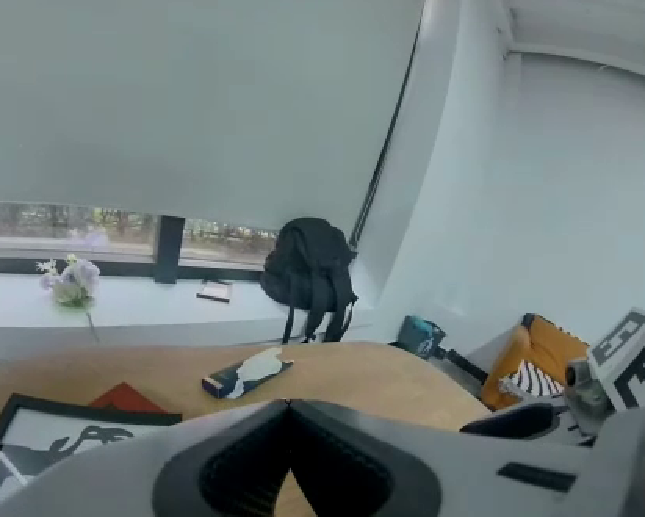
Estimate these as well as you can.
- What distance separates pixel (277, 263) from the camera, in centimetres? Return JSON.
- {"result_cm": 84.3}
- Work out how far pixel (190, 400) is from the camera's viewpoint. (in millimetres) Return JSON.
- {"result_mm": 259}
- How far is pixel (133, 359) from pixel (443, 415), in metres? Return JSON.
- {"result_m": 0.597}
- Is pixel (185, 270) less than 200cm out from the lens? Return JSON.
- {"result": true}
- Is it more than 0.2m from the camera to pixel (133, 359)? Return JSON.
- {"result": true}
